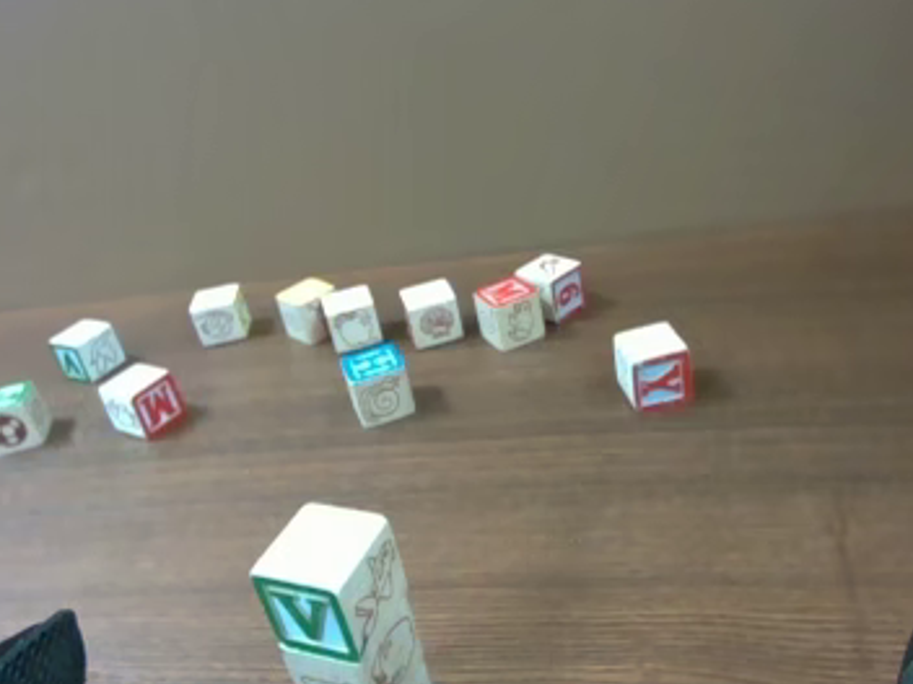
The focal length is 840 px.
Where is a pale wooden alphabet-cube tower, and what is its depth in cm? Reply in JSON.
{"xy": [328, 576], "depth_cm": 22.8}
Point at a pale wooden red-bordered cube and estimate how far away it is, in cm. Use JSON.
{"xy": [143, 400], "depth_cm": 47.3}
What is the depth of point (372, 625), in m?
0.24
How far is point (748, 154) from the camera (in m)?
0.57
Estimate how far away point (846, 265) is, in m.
0.51
